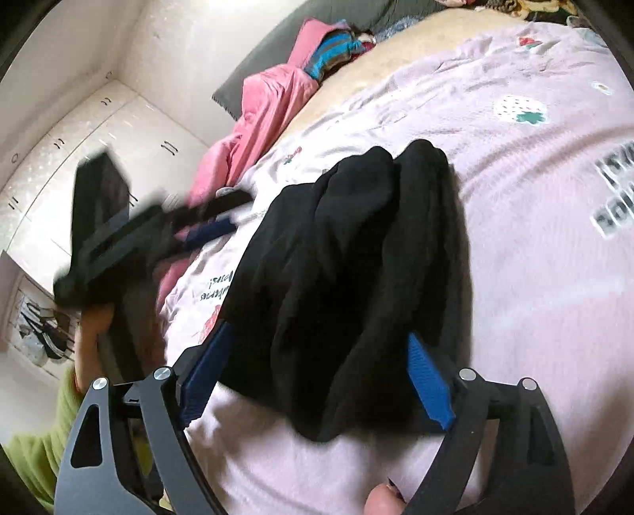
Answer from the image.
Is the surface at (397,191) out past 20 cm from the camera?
no

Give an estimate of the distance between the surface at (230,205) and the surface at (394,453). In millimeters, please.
That's roughly 185 mm.

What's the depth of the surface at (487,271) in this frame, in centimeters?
That's 12.7 cm.

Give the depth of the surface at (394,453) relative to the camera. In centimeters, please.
Somewhere near 10.1 cm.

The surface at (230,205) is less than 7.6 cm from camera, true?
no

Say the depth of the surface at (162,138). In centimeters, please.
It's about 214.0 cm away.

